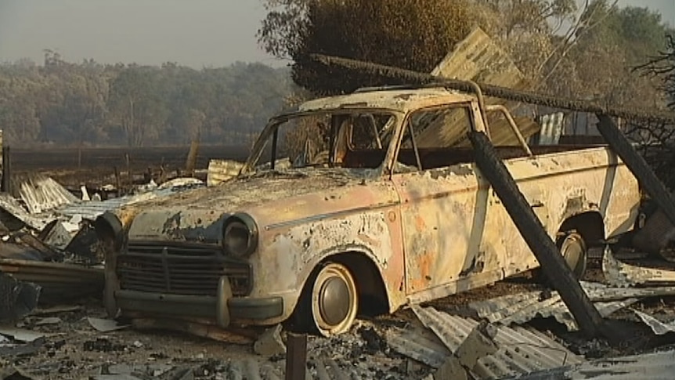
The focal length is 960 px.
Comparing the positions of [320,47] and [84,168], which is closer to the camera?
[320,47]

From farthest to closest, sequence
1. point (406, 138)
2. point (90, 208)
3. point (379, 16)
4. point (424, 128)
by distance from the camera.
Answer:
point (379, 16)
point (90, 208)
point (424, 128)
point (406, 138)

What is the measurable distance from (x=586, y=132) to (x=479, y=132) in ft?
37.9

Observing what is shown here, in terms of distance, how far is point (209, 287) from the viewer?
20.3 feet

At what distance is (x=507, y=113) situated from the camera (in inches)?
336

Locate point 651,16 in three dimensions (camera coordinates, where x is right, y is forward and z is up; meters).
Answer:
(19.36, 58.91, 10.66)

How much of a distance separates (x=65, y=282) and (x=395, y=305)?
3050 mm

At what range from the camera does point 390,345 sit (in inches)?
243

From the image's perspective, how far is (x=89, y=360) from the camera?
20.2 feet

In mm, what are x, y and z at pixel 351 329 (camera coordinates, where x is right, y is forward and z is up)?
(100, 6633, -967)

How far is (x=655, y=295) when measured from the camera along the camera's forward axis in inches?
290

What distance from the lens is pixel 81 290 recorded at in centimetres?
816

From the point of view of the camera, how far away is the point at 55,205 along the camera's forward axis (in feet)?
52.5

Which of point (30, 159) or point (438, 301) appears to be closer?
point (438, 301)

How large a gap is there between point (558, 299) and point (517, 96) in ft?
6.85

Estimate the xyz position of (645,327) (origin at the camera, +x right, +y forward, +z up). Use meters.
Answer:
(2.01, 6.25, -0.90)

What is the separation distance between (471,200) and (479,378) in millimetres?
2397

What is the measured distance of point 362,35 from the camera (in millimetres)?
20703

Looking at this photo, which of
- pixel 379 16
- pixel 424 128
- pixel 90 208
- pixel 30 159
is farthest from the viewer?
pixel 30 159

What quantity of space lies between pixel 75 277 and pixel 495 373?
4215 millimetres

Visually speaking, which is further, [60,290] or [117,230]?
[60,290]

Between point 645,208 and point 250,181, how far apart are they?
16.7ft

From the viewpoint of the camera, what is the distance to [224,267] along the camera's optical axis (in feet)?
20.1
